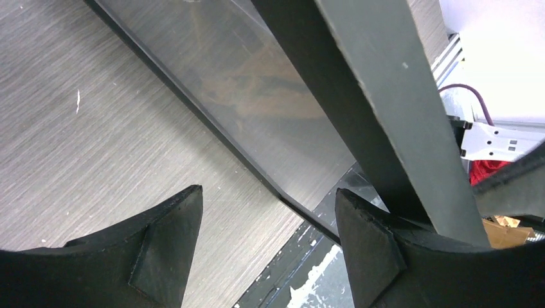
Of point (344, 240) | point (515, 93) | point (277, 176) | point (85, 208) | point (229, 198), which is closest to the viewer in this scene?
point (344, 240)

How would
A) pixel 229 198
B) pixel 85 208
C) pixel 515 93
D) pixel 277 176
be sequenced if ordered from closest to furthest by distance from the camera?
pixel 85 208
pixel 229 198
pixel 277 176
pixel 515 93

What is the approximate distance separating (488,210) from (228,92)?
0.326 meters

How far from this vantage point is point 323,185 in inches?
20.73

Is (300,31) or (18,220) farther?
(18,220)

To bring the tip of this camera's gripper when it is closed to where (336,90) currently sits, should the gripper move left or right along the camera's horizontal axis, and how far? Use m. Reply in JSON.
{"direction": "right", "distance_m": 0.021}

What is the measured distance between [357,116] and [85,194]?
1.123 ft

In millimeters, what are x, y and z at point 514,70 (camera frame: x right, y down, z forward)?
(576, -202, 653)

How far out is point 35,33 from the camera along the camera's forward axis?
0.270 m

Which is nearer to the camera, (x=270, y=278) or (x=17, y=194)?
(x=17, y=194)

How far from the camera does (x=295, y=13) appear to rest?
70mm

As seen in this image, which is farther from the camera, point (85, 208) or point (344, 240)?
point (85, 208)

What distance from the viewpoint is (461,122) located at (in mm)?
476

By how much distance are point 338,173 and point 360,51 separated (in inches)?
19.03

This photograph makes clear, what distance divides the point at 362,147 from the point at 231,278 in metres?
0.424

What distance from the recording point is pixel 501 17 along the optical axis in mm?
591

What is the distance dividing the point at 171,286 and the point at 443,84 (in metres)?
0.781

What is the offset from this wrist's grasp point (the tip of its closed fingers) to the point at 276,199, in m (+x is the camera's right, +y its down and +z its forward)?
(0.010, 0.056, 0.323)

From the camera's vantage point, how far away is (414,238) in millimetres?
75

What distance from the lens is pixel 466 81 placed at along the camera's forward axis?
0.749 meters

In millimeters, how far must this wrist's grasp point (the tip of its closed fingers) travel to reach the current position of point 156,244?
70

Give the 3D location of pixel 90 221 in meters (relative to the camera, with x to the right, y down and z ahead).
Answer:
(-0.216, 0.078, 0.327)

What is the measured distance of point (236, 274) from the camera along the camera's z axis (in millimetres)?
456

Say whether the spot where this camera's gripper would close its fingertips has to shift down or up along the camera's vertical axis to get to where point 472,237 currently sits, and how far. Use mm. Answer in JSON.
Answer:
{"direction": "down", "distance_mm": 19}

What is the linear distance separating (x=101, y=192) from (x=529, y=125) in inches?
38.55

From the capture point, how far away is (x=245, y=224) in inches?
17.62

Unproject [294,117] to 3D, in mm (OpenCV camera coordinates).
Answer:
(36, -64, 459)
